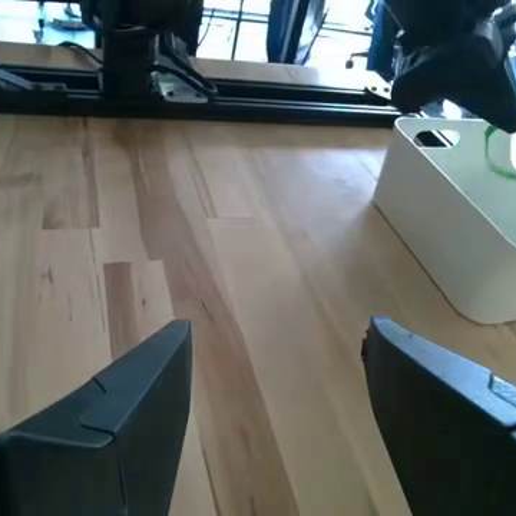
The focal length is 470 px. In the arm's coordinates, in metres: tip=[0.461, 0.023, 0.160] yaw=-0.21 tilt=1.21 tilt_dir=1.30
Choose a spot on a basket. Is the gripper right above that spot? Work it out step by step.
Basket: at (503, 237)
Going straight down, the gripper lands: below the image
Gap right in the image ≈ 0.192 m
Gap up in the image ≈ 0.183 m
Image right, in the arm's axes = (cos(yaw), sin(yaw)) = (cos(-0.21), sin(-0.21)) = (0.978, -0.208)
Image up, in the arm's axes = (-sin(yaw), cos(yaw)) = (0.208, 0.978)
Move = gap right · image right + gap up · image up = 0.192 · (0.978, -0.208) + 0.183 · (0.208, 0.978) = (0.226, 0.139) m
Target = tip + move = (0.461, 0.023) + (0.226, 0.139) = (0.687, 0.162) m
Length of the move = √(0.226² + 0.139²) = 0.265 m
Lined up (within 0.02 m)? 0.265 ≥ 0.02, so no
